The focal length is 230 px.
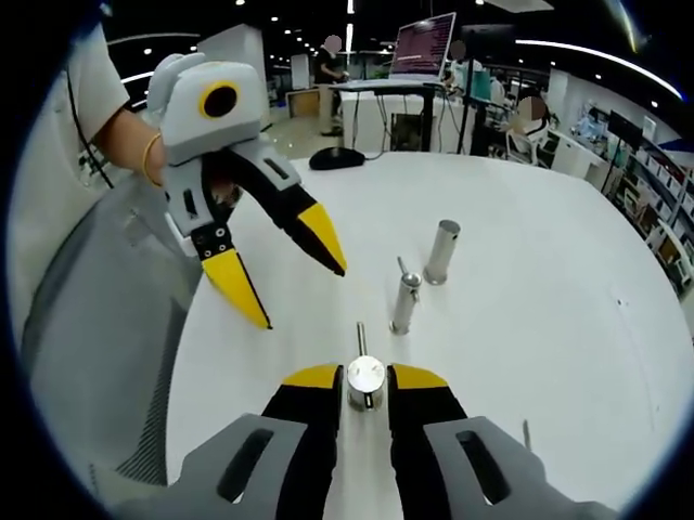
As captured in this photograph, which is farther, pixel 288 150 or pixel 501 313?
pixel 288 150

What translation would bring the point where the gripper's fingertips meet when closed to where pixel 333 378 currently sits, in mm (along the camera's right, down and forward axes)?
(-15, -12, -33)

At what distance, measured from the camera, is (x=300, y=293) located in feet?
0.712

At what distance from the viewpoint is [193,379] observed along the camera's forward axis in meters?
0.147

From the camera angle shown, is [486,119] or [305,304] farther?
[486,119]

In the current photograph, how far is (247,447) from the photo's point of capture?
4.4 centimetres

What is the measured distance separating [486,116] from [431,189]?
2050mm

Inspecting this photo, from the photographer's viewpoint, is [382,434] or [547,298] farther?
[547,298]

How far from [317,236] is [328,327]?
8.9cm

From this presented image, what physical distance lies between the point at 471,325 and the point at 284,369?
0.165 metres

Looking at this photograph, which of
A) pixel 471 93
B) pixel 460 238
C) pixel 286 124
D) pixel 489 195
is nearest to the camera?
pixel 460 238

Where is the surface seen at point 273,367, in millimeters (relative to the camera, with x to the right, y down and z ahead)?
(-68, 83, 164)

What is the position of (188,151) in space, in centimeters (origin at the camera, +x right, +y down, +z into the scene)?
(-11.1, -7.5, 10.6)

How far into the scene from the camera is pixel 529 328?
0.574 ft

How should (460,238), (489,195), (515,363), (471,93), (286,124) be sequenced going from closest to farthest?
(515,363) → (460,238) → (489,195) → (471,93) → (286,124)

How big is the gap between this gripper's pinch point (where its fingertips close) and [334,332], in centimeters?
6.7

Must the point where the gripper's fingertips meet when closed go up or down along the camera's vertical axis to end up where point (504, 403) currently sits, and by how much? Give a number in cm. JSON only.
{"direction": "down", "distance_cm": 5.0}

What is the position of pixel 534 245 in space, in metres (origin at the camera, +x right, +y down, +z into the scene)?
(0.254, -0.028, 0.259)

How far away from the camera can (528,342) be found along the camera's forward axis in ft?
0.542

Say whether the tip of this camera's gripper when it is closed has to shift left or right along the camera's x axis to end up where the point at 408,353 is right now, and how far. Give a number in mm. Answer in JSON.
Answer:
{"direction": "right", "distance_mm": 36}

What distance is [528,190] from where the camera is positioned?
0.385 m

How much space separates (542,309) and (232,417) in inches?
12.37

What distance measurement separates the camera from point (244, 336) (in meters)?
0.183

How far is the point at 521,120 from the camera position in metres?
1.362

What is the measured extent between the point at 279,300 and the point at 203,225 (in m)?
0.119

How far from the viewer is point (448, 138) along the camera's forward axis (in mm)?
1677

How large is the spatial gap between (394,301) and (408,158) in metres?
0.371
